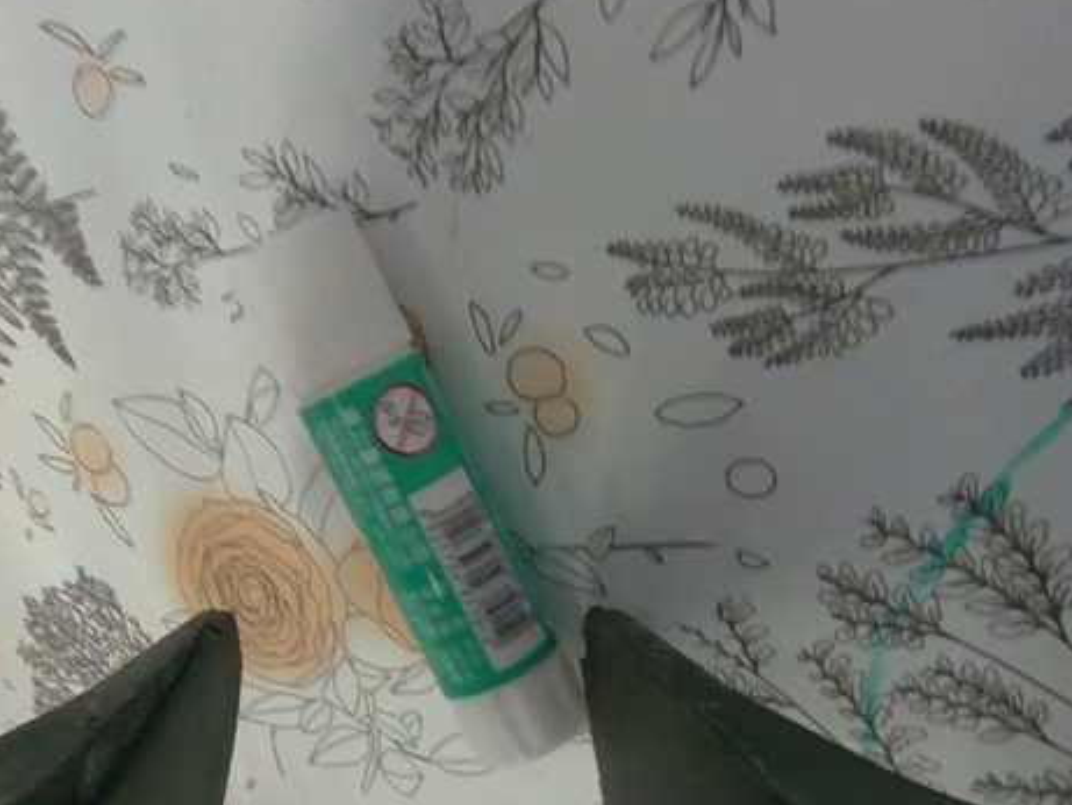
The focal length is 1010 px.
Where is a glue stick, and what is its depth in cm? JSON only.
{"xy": [315, 291], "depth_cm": 15.1}
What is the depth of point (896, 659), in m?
0.130
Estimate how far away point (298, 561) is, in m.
0.178
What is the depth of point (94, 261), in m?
0.176
